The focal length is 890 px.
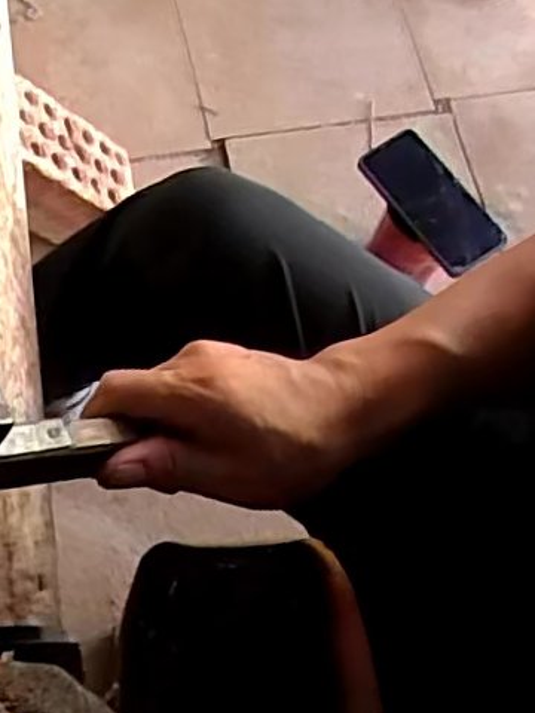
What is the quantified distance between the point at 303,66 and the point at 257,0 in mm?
126

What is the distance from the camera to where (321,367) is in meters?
0.43

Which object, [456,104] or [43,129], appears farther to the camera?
[456,104]

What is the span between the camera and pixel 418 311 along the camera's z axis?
1.510 ft

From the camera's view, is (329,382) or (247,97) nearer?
(329,382)

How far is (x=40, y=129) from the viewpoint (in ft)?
2.82

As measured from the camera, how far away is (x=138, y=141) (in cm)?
106.9

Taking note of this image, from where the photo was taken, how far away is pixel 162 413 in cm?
38.2

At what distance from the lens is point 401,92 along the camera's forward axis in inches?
44.89

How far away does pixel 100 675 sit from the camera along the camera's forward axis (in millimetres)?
851

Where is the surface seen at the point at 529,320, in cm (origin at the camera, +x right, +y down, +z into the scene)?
(13.0, -1.9, 44.8)

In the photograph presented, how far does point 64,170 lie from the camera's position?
34.75 inches

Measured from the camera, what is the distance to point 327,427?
1.337ft

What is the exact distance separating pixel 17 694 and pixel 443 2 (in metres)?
1.13

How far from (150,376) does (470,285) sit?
18.5cm

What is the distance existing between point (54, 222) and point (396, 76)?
504mm

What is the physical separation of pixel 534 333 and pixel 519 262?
0.152 ft

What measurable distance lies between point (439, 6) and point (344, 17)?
131mm

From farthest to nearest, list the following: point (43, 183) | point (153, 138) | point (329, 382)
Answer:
point (153, 138) → point (43, 183) → point (329, 382)

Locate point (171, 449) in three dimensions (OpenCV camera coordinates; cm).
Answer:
(-4.1, 3.9, 37.9)

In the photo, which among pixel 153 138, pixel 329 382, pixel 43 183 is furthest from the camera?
pixel 153 138

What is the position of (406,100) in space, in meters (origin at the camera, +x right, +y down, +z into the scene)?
(0.179, -0.332, 1.141)

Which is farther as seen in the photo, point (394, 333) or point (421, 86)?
point (421, 86)
